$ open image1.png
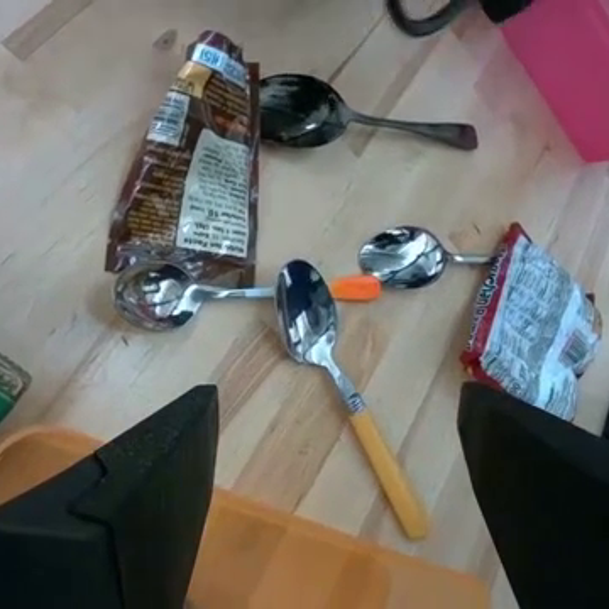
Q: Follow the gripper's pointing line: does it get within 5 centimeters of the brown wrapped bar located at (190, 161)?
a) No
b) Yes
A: a
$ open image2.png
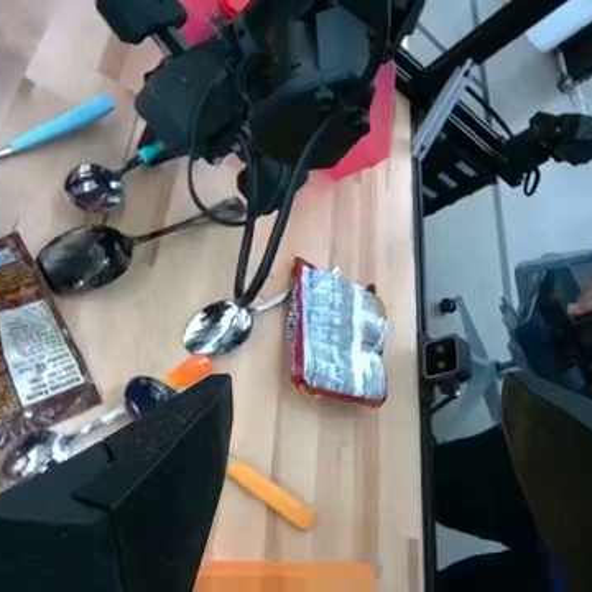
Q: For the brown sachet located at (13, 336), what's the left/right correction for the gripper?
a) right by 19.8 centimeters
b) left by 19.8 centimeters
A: b
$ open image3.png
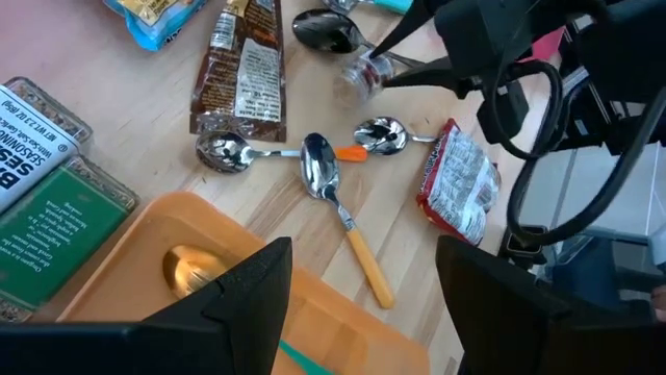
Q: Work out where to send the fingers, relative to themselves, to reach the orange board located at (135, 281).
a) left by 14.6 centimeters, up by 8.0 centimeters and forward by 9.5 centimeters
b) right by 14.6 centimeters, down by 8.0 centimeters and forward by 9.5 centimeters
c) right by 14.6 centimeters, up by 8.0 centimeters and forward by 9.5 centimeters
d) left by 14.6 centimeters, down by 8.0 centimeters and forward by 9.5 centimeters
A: d
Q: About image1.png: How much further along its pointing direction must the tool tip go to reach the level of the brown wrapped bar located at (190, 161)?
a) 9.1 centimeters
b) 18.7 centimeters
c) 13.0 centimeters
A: b
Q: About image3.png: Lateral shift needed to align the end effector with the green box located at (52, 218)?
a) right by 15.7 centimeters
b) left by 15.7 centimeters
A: b
